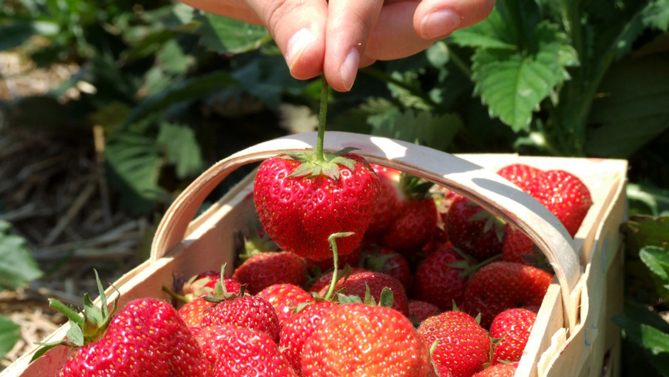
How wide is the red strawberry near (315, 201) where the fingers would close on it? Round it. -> 4 centimeters
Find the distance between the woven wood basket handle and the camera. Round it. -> 37 centimeters
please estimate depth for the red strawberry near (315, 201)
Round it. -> 37 centimeters
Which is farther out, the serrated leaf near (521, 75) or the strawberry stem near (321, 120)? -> The serrated leaf
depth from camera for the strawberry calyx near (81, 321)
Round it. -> 33 centimeters
